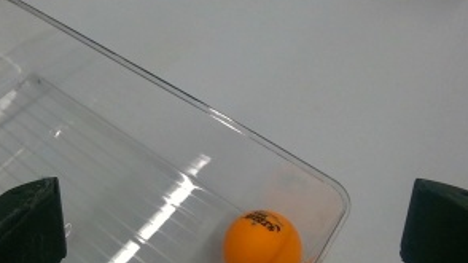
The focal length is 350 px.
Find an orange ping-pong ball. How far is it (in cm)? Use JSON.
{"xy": [263, 247], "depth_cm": 16.5}
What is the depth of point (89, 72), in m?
0.295
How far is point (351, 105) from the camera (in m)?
0.267
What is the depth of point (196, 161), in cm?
24.4
